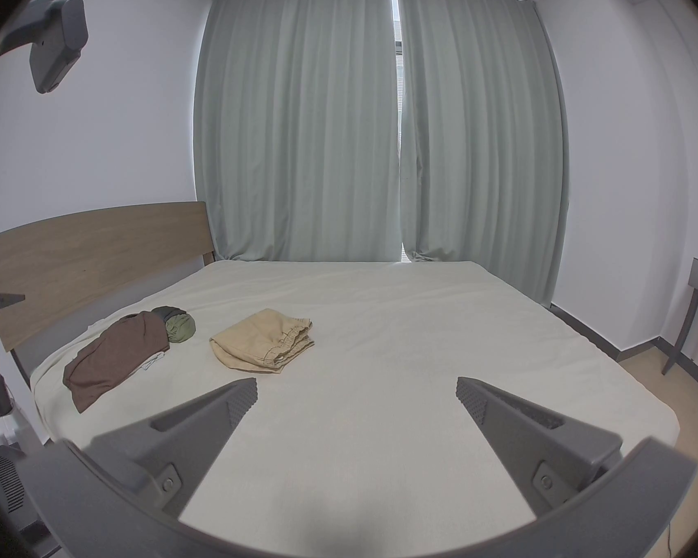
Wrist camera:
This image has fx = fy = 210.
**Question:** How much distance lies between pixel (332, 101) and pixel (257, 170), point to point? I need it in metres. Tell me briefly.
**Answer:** Roughly 0.7 metres.

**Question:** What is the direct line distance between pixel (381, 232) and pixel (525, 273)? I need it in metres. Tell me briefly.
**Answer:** Just about 1.2 metres.

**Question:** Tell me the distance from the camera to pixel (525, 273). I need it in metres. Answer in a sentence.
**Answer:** The camera is 1.3 metres from pixel (525, 273).

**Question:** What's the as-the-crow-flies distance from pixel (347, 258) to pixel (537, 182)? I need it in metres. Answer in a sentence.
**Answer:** The distance is about 1.5 metres.

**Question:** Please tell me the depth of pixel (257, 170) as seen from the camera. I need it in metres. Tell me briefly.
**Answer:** Estimated at 1.3 metres.

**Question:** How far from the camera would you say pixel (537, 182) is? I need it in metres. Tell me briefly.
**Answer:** Around 1.1 metres.

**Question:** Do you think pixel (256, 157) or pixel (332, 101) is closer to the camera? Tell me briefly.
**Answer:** Should be pixel (332, 101).

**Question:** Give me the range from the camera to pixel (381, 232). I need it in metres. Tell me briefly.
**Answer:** 1.4 metres or so.

